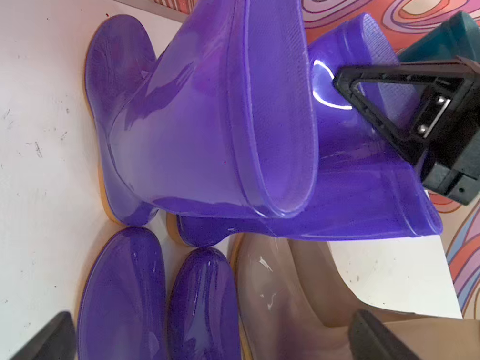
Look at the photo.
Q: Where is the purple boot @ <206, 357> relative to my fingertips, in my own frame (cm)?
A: I'd say 0.6 centimeters left, 22.5 centimeters down and 13.2 centimeters forward.
